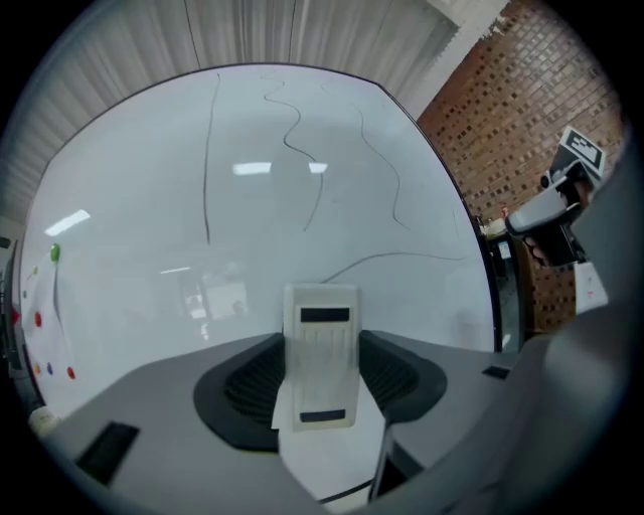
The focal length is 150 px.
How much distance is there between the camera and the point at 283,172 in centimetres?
16.1

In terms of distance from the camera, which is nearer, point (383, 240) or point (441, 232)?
point (383, 240)

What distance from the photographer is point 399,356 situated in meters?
0.05

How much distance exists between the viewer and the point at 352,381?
87 mm

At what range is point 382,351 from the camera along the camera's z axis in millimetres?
66

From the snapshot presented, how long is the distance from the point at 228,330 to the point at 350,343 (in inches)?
4.08

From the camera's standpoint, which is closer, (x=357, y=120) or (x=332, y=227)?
(x=332, y=227)

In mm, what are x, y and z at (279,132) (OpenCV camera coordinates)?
(-59, -171, 174)

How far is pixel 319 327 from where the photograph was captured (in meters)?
0.09

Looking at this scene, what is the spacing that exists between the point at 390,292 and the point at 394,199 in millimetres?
131

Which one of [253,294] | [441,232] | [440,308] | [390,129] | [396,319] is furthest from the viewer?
[390,129]

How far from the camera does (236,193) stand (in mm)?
142

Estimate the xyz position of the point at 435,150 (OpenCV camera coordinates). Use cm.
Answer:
(29.7, -27.4, 29.5)

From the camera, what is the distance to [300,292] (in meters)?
0.09

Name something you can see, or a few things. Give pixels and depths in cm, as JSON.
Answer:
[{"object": "white eraser", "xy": [319, 352], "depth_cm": 8.8}]

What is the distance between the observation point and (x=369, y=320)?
149 mm

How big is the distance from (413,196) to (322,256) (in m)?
0.19

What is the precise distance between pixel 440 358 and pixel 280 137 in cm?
26.1
